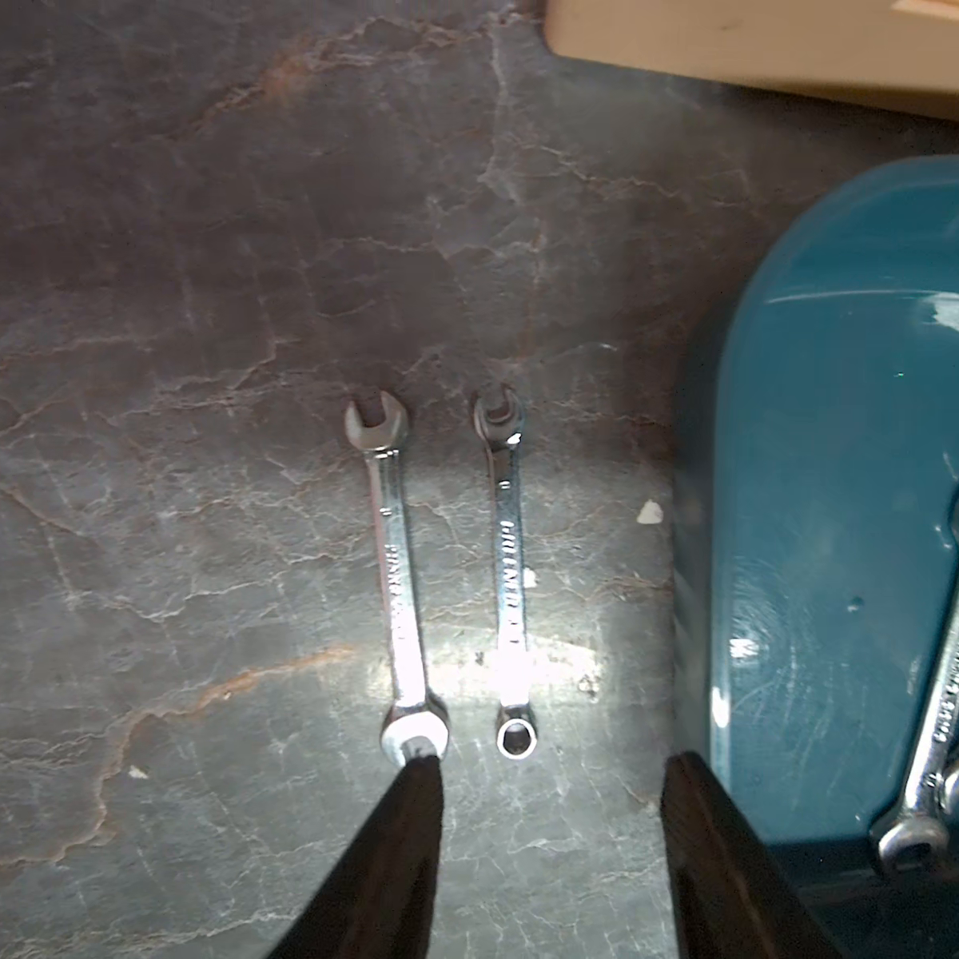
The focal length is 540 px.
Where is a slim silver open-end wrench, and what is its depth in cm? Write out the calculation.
Location: (497, 421)
Opposite edges: (497, 405), (512, 758)
Size in pixels = sqrt((512 - 497)^2 + (758 - 405)^2) = 353 px
Physical size ≈ 11.7 cm
Depth = focal length * physical size / size in pixels = 540 * 11.7 / 353 = 17.9 cm
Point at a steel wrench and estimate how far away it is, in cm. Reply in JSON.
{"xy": [907, 827], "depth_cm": 21.0}
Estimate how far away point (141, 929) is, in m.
0.189
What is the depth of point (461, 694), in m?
0.191
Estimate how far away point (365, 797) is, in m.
0.192
